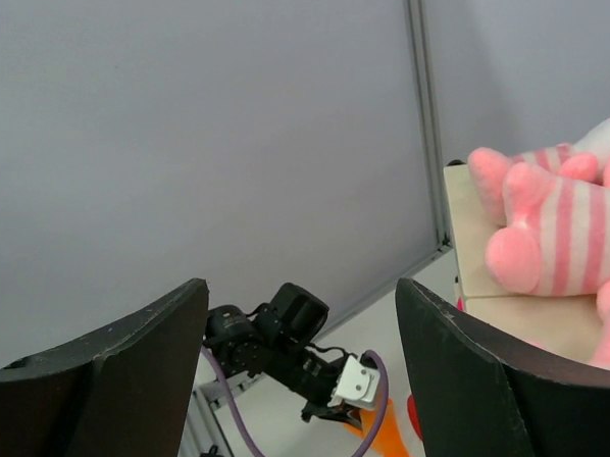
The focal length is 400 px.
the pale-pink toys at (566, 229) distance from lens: 0.27 m
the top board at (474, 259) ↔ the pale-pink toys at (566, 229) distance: 0.09 m
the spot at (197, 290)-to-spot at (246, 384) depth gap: 0.71 m
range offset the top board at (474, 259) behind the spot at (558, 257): 0.08 m
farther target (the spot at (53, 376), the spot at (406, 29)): The spot at (406, 29)
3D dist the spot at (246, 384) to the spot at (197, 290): 0.78 m
